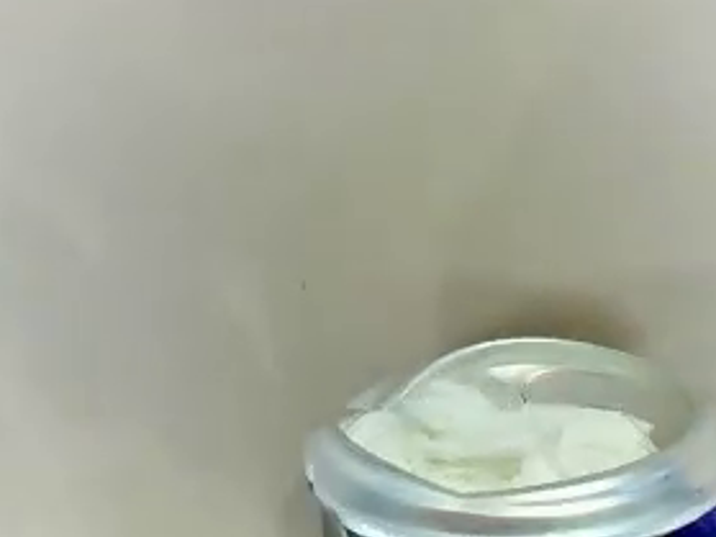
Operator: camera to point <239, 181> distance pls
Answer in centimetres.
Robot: It's 14.4 centimetres away.
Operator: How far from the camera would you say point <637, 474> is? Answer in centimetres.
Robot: Approximately 10.2 centimetres.
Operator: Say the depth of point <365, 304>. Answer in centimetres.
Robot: 14.6 centimetres from the camera.
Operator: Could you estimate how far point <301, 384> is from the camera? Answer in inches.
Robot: 5.9 inches.
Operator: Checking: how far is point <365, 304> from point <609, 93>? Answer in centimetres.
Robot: It's about 4.9 centimetres.
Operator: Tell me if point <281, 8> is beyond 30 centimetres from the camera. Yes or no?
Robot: no
